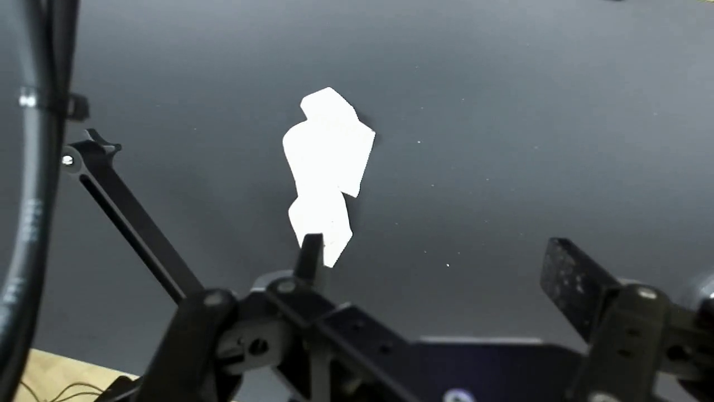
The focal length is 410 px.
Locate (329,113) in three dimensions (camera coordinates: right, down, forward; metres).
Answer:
(-0.039, -0.117, 0.533)

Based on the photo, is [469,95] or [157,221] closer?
[469,95]

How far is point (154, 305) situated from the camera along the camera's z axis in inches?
25.85

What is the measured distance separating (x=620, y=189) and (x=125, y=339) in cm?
77.7

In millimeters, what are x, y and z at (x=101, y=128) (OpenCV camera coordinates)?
(-368, -107, 585)

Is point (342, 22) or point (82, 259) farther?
point (82, 259)

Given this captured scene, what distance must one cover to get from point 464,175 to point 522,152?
7.6 cm

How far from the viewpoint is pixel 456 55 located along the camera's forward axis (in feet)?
1.624

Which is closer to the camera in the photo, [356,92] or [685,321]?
[685,321]

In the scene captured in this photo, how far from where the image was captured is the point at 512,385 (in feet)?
0.274

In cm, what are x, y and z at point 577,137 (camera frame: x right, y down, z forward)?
(26.7, -8.1, 50.2)

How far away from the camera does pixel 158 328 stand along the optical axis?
0.669 metres

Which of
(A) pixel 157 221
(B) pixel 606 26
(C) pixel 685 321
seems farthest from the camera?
(A) pixel 157 221

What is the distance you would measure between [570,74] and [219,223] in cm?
50.4

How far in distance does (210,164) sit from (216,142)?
1.33 inches

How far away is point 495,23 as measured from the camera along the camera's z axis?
47.9 cm

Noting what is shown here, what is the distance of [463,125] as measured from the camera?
517mm

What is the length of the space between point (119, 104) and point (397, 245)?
43.7 cm

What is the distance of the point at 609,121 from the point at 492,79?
0.148 meters

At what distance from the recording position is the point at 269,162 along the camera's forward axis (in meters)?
0.565

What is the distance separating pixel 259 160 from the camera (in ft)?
1.857

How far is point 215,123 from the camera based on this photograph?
56.0cm

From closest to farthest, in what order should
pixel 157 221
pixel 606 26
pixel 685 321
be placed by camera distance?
pixel 685 321 → pixel 606 26 → pixel 157 221
